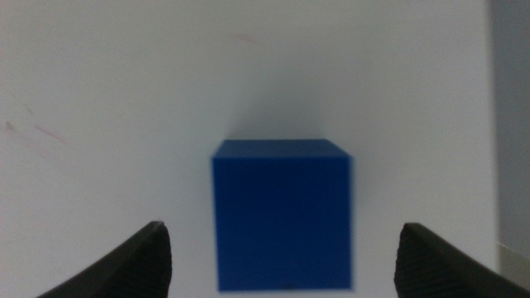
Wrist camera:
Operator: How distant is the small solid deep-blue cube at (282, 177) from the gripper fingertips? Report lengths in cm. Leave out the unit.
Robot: 2.5
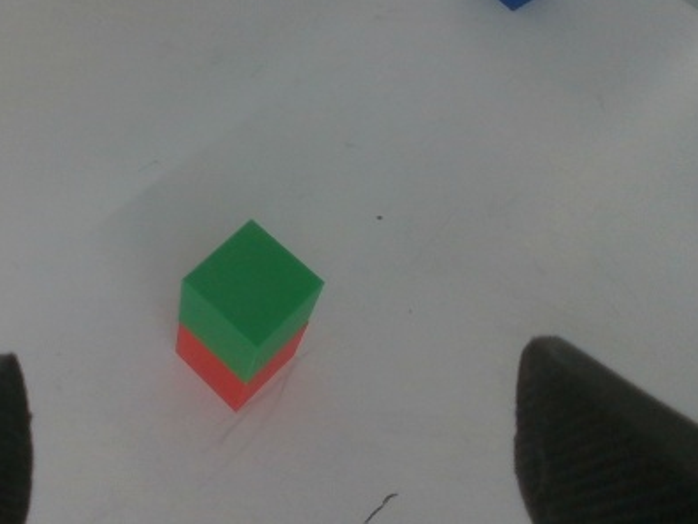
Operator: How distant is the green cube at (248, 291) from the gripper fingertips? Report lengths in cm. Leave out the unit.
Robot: 25.5
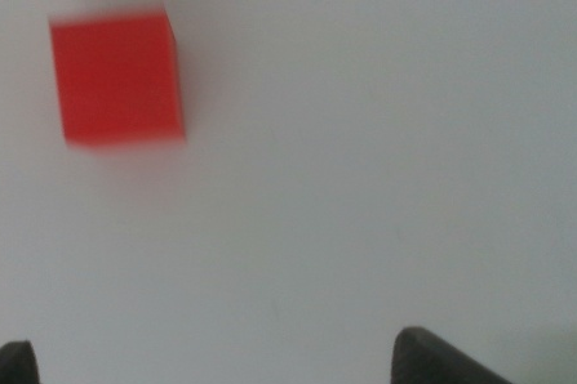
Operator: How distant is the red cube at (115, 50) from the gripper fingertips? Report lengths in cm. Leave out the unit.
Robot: 16.6
